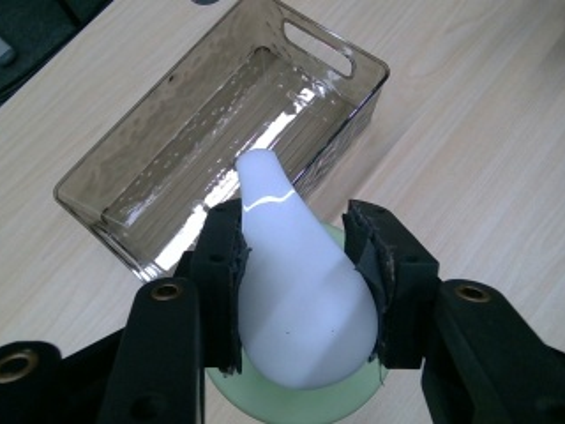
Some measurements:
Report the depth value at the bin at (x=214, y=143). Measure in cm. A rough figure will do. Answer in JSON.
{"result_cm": 39}
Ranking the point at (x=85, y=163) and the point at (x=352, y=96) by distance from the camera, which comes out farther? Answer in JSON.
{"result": "point at (x=352, y=96)"}
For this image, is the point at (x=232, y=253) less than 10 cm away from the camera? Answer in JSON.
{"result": true}
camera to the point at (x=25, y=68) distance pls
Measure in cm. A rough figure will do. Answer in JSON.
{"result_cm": 117}
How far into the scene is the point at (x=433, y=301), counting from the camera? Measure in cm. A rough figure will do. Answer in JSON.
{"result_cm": 8}
